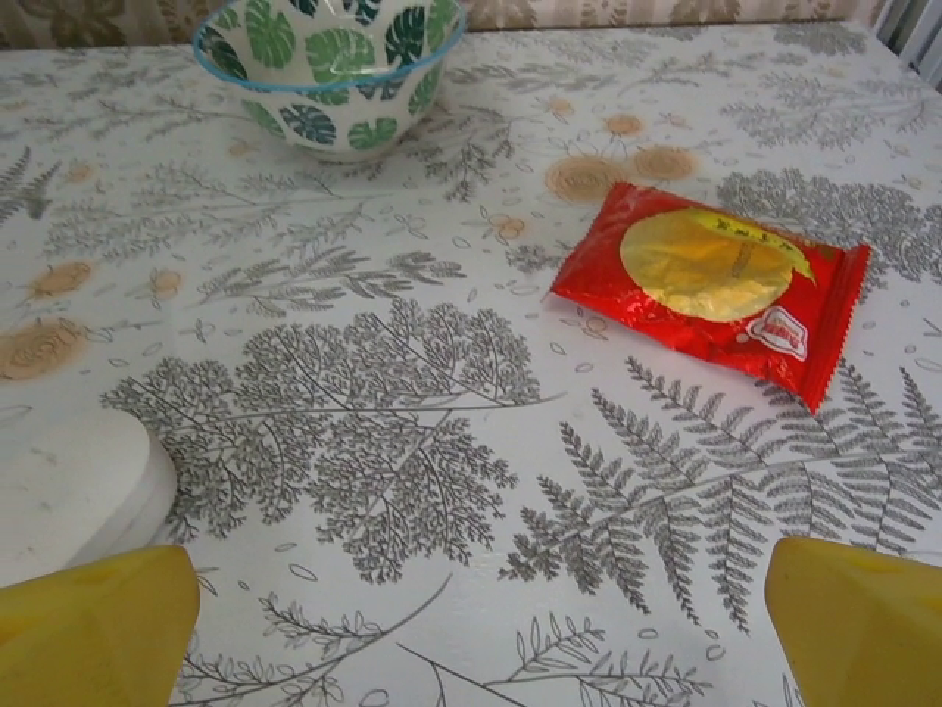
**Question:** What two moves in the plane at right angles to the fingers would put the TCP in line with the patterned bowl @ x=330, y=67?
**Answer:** left: 7.8 centimeters, then up: 8.1 centimeters

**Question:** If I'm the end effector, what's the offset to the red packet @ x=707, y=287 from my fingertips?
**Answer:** right: 8.2 centimeters, then up: 0.7 centimeters, then forward: 12.3 centimeters

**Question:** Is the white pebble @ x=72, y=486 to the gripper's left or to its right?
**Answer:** left

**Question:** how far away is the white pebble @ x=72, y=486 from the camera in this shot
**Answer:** around 14.9 centimeters

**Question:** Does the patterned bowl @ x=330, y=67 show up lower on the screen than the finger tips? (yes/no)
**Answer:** no

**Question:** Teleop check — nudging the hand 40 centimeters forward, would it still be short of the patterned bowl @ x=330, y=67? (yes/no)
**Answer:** no

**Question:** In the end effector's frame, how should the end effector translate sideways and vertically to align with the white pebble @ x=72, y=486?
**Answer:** left: 10.6 centimeters, then down: 2.3 centimeters

